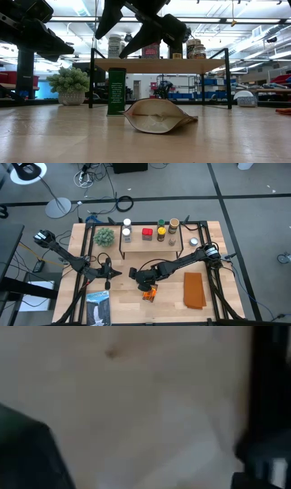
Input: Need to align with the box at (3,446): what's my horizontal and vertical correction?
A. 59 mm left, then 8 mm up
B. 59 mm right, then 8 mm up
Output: A
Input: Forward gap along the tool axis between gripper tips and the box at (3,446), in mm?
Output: 15 mm.
